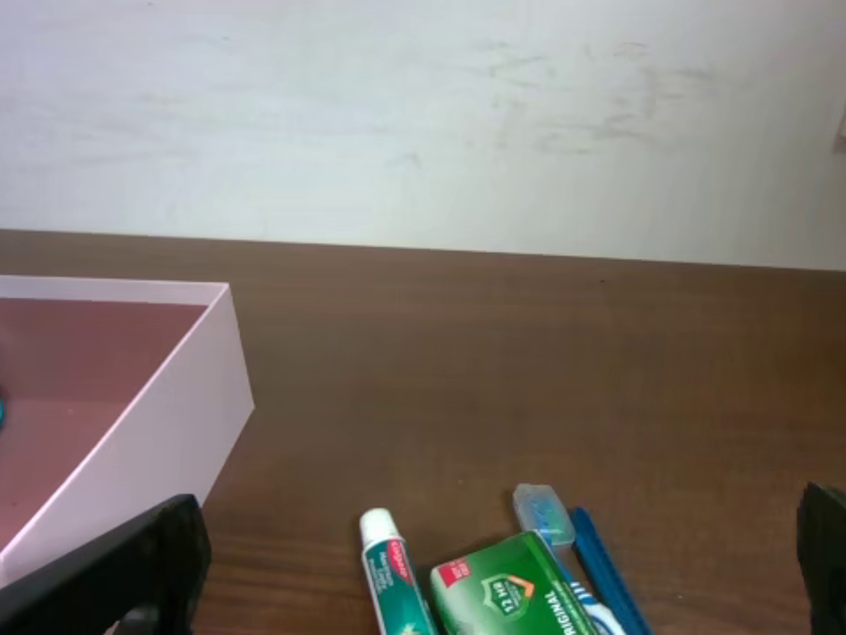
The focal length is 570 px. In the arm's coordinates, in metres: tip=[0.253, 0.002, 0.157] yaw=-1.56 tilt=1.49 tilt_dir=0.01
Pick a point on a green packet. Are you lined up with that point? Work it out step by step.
Green packet: at (499, 590)
Going straight down, the gripper lands: below the image
Gap right in the image: about 0.013 m
Gap up in the image: about 0.088 m
Image right, in the arm's axes = (cos(yaw), sin(yaw)) = (cos(-1.56), sin(-1.56)) = (0.011, -1.000)
Image up, in the arm's axes = (-sin(yaw), cos(yaw)) = (1.000, 0.011)
Move = gap right * image right + gap up * image up = 0.013 * (0.011, -1.000) + 0.088 * (1.000, 0.011) = (0.088, -0.012) m
Target = tip + move = (0.253, 0.002) + (0.088, -0.012) = (0.341, -0.010) m
Distance to move = sqrt(0.088^2 + (-0.012)^2) = 0.089 m
Lined up (within 0.02 m)? 0.089 >= 0.02, so no
